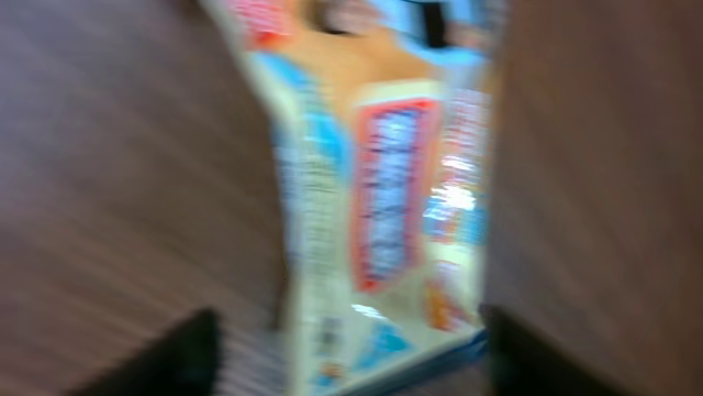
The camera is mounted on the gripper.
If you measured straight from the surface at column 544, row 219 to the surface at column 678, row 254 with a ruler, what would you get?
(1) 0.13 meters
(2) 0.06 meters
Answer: 1
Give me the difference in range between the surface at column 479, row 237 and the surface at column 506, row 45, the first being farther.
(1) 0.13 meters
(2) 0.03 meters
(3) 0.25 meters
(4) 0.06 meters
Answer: 2
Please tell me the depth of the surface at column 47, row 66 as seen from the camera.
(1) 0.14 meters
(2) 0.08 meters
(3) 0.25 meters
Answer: 1
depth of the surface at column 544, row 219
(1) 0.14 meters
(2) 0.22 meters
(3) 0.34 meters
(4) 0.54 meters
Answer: 2
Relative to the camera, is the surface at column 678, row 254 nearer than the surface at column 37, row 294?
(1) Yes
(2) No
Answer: 2
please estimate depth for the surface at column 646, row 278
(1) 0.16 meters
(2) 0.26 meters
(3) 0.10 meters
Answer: 2
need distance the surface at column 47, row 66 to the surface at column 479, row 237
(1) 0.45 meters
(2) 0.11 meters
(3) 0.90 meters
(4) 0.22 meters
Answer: 4
